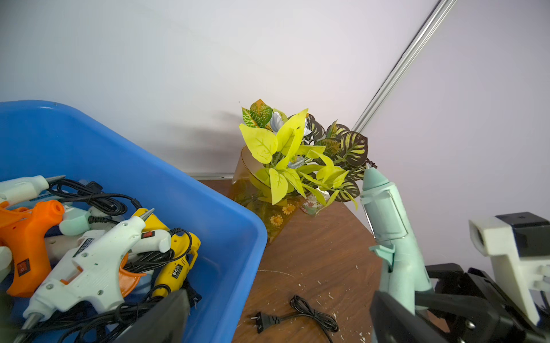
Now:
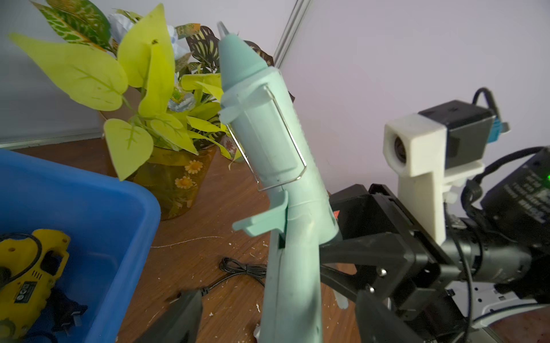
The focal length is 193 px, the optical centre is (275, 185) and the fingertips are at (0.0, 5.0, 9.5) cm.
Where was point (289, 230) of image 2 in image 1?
[395, 265]
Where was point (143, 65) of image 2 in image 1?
[285, 140]
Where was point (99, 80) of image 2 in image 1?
[265, 146]
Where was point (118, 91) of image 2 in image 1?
[271, 153]
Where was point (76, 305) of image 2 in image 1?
[196, 293]
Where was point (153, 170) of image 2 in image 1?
[256, 206]
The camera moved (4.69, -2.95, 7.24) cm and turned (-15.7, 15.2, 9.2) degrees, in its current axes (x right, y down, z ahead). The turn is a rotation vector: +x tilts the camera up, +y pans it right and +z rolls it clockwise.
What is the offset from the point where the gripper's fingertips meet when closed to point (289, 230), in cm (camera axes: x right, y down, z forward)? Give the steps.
In image 1: (395, 265)
Lens distortion: small, but non-square pixels can throw off triangulation
Estimated depth ≈ 11.6 cm
Right of the camera ≈ 0.9 cm
Down from the camera ≈ 2.5 cm
From the fingertips = (right, down, depth) - fingertips = (0.9, 2.5, 11.6) - (0.0, 5.0, 9.5) = (0.9, -2.5, 2.1) cm
Would closing now pinch that exact spot? no
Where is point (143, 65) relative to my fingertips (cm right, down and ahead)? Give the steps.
In image 1: (285, 140)
Lens distortion: small
Corrected for the turn = (285, 140) rotated by (15.7, -15.2, -9.2) degrees = (218, 80)
Disparity in x = 218 - 143 = 75 px
Pixels from centre = 218 - 275 = -57 px
Depth = (focal length * move right - pixels from centre * move ahead) / disparity = (193 * 4.69 - (-57) * 7.24) / 75 = (905.17 - (-412.68)) / 75 = 1317.85 / 75 = 17.6 cm
Right of the camera ≈ -12.1 cm
Down from the camera ≈ -10.3 cm
From the fingertips = (right, down, depth) - fingertips = (-12.1, -10.3, 17.6) - (0.0, 5.0, 9.5) = (-12.1, -15.3, 8.1) cm
Would closing now pinch that exact spot? no
